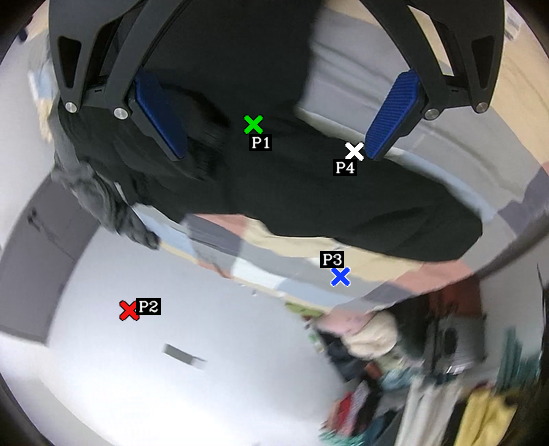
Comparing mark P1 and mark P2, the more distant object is mark P2.
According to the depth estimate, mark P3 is 0.57 metres from the camera.
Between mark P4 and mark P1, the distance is 0.13 metres.
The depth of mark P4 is 0.24 metres.
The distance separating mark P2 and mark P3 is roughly 1.72 metres.
